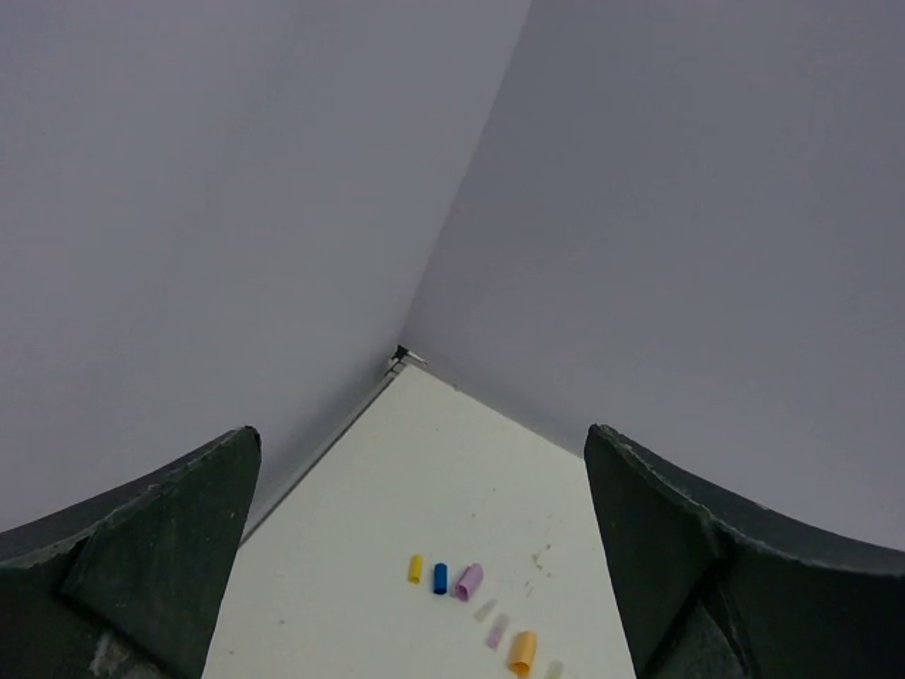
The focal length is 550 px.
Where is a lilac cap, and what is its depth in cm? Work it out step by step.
Pixel: (470, 580)
Edge pixels: (458, 596), (481, 567)
Size in the image = sqrt((481 - 458)^2 + (596 - 567)^2) = 37 px
Real size: about 4.2 cm
Depth = focal length * real size / size in the image = 550 * 4.2 / 37 = 62.4 cm
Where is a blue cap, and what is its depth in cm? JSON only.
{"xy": [441, 579], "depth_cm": 61.6}
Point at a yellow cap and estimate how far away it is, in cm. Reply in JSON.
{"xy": [523, 651], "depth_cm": 57.4}
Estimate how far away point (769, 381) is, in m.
0.776
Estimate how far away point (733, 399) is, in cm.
80.5
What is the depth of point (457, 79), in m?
0.605
